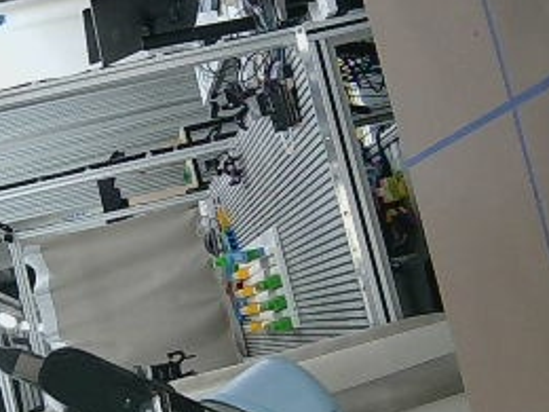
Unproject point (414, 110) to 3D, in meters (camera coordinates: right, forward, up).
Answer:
(0.191, 1.387, 0.130)

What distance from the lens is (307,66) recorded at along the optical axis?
7.055 feet

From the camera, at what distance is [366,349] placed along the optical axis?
6.421ft

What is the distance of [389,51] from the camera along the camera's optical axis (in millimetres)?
1438

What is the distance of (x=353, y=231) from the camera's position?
6.951 ft

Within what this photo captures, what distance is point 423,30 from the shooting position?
1288 millimetres

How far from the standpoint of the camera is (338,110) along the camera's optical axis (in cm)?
213.8

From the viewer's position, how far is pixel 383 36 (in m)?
1.440

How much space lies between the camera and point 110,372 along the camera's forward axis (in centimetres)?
35.8

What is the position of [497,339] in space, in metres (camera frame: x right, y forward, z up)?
(0.281, 1.280, -0.170)

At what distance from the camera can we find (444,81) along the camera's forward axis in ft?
4.120
